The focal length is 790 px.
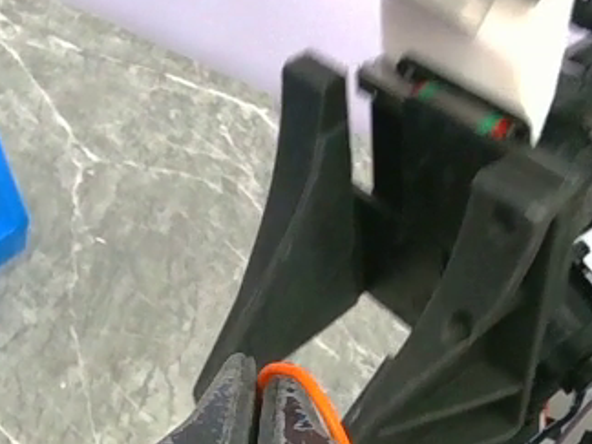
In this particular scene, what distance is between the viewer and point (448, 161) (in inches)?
8.98

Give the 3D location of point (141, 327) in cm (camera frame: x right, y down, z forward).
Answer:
(-11.0, 7.6, 56.1)

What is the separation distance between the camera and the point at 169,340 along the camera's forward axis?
560mm

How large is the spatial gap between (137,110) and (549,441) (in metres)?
0.45

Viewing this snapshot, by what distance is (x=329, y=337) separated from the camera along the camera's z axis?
2.007ft

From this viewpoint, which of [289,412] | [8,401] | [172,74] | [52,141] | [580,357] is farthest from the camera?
[172,74]

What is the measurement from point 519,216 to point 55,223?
1.534 feet

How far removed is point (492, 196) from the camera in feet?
0.65

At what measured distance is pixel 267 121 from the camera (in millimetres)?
766

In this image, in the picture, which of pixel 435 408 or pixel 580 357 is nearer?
pixel 435 408

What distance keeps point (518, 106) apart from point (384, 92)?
43 mm

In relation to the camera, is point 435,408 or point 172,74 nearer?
point 435,408

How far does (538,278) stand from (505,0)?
72mm

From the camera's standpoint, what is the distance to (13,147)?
2.090 feet

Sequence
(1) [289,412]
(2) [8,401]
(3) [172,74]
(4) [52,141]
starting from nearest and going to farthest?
(1) [289,412] → (2) [8,401] → (4) [52,141] → (3) [172,74]

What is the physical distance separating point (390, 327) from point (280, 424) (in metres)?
0.54

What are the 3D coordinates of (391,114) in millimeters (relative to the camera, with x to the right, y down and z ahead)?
(29, -32, 243)

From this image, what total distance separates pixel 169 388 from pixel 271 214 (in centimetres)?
31.0

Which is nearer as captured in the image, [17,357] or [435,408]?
[435,408]

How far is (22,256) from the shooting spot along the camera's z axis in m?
0.57

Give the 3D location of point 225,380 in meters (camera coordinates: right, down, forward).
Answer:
(-0.011, 0.026, 0.126)

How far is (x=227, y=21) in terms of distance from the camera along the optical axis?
79.5cm

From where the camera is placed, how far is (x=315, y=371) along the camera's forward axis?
0.58m
